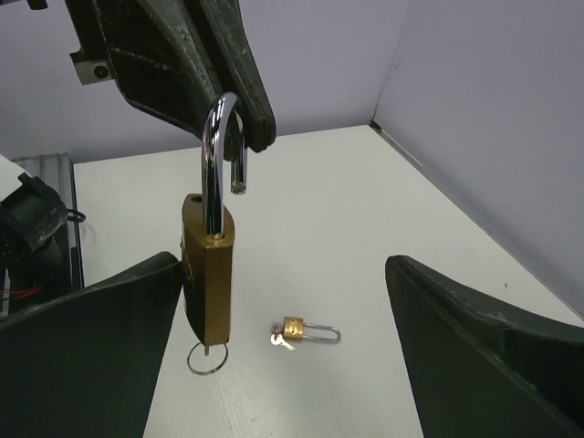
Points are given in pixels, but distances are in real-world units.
1. how far is it the spot at [347, 53] to the spot at [90, 409]
Tell me briefly.
86.8 centimetres
2. Does the spot at [478, 368] lie farther from the camera than the spot at [39, 143]?
no
3. Is the spot at [471, 70] less than 90 centimetres out from the lens?
yes
4. Which is nearer to the camera, would you say: the spot at [576, 291] or the spot at [90, 409]? Tell me briefly.
the spot at [90, 409]
5. At what distance from the camera does the spot at [347, 53] appear? Answer in a sentence.
That's 82.0 centimetres.
6. 200 centimetres: is the spot at [331, 99] farther than that from the camera?
no
7. Estimate the distance that separates the spot at [478, 368] and the spot at [471, 70]. Tell me briefly.
Approximately 77.0 centimetres.
